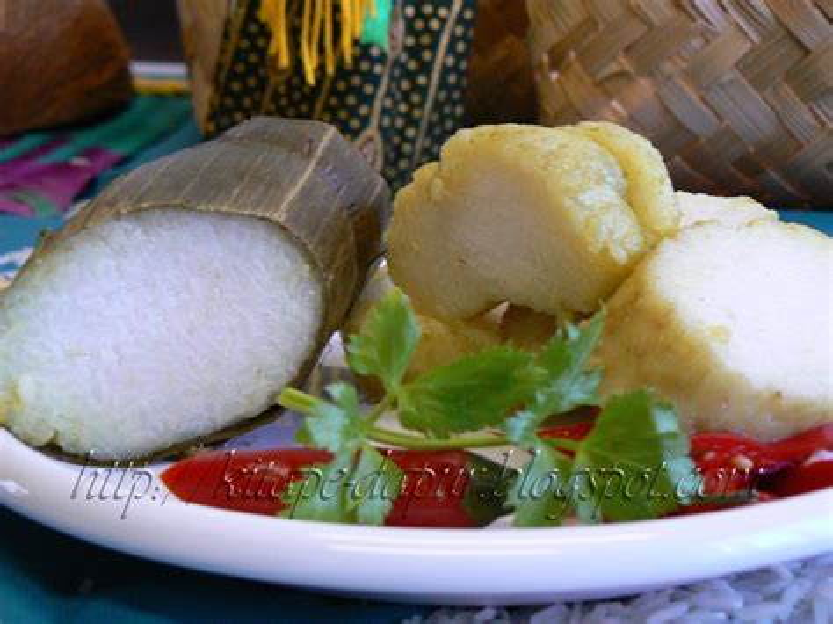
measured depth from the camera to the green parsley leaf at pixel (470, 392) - 32.4 cm.
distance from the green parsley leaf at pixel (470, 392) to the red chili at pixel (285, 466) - 4.2 cm.
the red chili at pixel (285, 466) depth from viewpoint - 34.0 cm.
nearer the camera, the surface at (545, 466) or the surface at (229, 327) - The surface at (545, 466).
